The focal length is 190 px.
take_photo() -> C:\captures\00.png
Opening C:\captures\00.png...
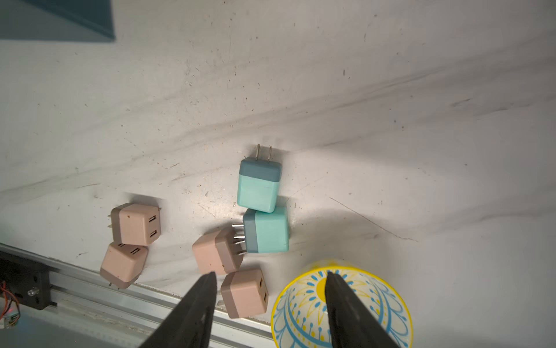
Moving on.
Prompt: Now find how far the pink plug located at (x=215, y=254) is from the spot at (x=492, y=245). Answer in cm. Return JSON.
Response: {"value_cm": 28.4}

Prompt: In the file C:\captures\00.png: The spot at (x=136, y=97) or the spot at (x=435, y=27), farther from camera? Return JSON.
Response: {"value": "spot at (x=136, y=97)"}

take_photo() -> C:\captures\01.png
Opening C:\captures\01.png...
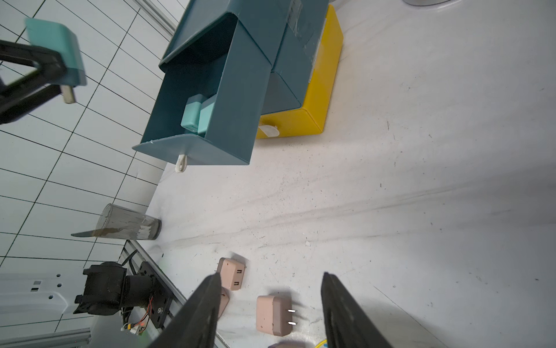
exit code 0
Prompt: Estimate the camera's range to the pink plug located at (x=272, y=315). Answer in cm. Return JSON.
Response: {"value_cm": 26.2}

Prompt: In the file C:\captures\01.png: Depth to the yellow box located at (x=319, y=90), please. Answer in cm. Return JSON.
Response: {"value_cm": 32.2}

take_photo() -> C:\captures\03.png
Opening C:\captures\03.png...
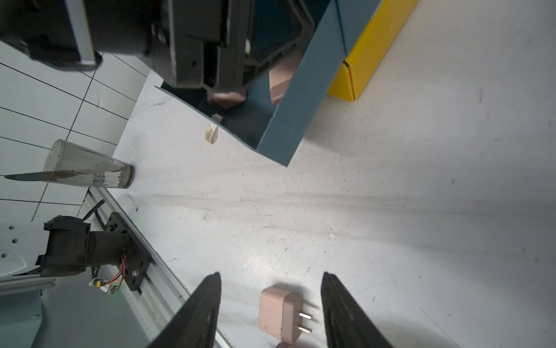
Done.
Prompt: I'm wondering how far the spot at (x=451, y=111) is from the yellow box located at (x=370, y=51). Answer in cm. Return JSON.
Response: {"value_cm": 10.3}

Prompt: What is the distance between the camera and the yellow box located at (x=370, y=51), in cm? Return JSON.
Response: {"value_cm": 21.8}

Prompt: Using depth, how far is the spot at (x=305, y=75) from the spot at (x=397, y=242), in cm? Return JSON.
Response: {"value_cm": 17.9}

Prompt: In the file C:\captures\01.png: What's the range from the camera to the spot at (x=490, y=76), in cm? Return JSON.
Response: {"value_cm": 23.1}

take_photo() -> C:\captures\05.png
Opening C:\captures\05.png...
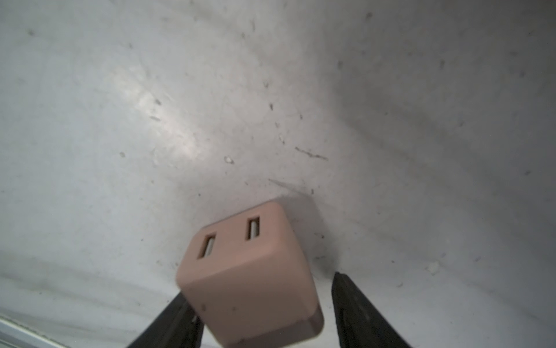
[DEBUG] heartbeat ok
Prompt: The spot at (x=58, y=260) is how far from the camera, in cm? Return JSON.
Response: {"value_cm": 8.7}

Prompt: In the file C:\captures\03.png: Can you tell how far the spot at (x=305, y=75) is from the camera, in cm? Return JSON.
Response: {"value_cm": 16.5}

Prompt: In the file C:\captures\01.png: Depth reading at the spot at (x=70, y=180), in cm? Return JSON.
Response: {"value_cm": 58.1}

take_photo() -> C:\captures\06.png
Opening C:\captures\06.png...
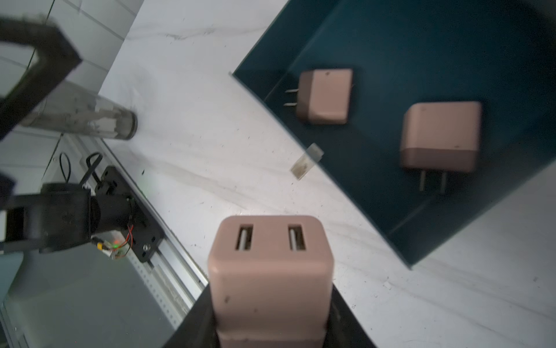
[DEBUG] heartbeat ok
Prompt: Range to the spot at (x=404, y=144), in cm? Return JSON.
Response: {"value_cm": 20.2}

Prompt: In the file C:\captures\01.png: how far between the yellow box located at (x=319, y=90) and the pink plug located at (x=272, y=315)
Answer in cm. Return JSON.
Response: {"value_cm": 32.1}

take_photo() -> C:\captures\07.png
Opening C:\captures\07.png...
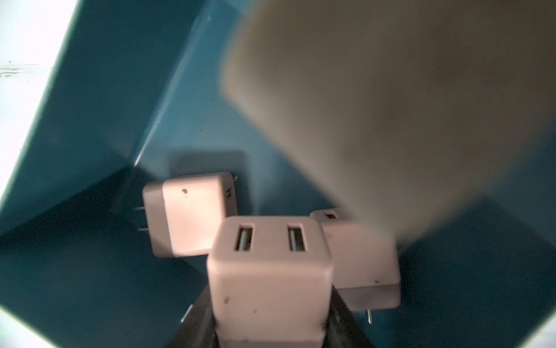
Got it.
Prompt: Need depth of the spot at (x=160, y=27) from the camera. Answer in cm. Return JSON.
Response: {"value_cm": 11.5}

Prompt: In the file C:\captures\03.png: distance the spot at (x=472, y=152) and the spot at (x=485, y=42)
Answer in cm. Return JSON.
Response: {"value_cm": 11.2}

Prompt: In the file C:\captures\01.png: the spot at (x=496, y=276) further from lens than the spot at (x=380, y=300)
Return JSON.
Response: {"value": false}

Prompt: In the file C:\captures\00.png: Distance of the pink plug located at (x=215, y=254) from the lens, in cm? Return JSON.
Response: {"value_cm": 21.2}

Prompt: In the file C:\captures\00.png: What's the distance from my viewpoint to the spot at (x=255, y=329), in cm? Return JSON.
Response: {"value_cm": 25.5}

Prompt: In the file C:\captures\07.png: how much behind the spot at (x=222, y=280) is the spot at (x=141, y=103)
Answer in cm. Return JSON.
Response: {"value_cm": 6.7}

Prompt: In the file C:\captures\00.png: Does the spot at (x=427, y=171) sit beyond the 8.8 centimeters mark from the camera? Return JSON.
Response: {"value": true}

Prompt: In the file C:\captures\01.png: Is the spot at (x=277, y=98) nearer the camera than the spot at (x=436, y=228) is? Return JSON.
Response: {"value": false}

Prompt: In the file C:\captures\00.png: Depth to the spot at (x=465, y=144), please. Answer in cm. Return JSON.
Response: {"value_cm": 18.5}

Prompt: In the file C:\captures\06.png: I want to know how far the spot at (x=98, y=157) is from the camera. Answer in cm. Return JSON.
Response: {"value_cm": 41.4}

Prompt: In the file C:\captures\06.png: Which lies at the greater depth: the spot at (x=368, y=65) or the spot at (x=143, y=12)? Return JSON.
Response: {"value": "spot at (x=143, y=12)"}

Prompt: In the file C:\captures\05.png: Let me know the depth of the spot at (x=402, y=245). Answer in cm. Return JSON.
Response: {"value_cm": 9.3}

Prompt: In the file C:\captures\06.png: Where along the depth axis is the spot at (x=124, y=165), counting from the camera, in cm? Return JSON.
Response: {"value_cm": 39.9}

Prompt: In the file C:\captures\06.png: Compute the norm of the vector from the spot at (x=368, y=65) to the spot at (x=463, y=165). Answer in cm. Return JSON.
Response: {"value_cm": 13.6}

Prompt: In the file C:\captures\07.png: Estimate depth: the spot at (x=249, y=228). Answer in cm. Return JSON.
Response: {"value_cm": 8.0}

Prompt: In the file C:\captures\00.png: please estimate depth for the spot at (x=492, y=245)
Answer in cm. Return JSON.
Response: {"value_cm": 19.5}

